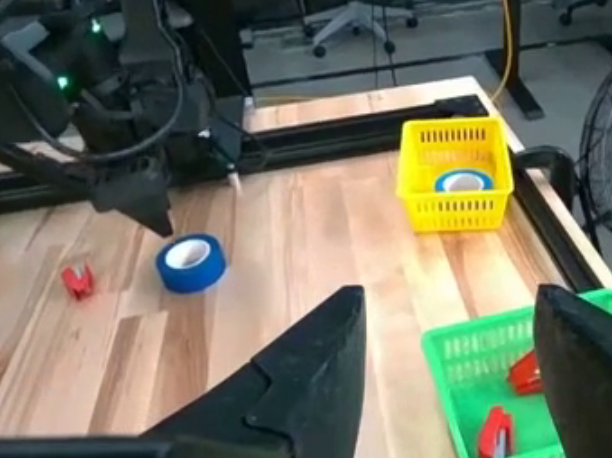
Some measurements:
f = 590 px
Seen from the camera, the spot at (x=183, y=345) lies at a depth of 54 centimetres.
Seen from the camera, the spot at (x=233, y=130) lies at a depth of 79 centimetres.
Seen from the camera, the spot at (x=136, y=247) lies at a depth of 67 centimetres.
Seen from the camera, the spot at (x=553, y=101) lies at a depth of 251 centimetres.
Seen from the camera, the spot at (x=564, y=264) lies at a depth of 51 centimetres.
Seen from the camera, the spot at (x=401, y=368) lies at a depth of 47 centimetres.
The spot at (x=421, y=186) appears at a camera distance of 65 centimetres.
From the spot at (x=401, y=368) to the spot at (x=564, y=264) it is 18 centimetres.
